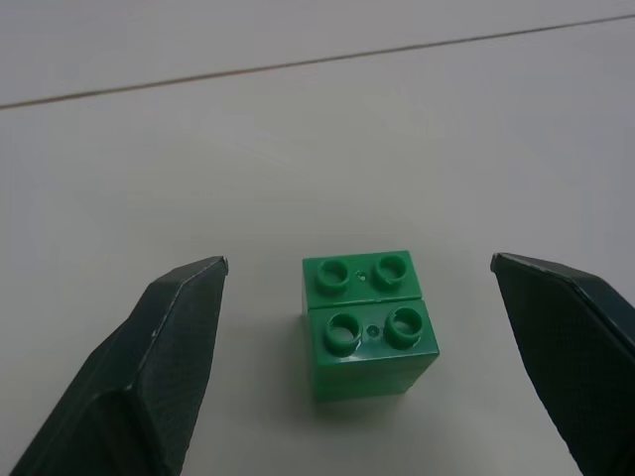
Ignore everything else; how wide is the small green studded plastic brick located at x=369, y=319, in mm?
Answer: Approximately 31 mm
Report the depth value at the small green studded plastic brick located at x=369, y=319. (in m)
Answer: Approximately 0.100 m
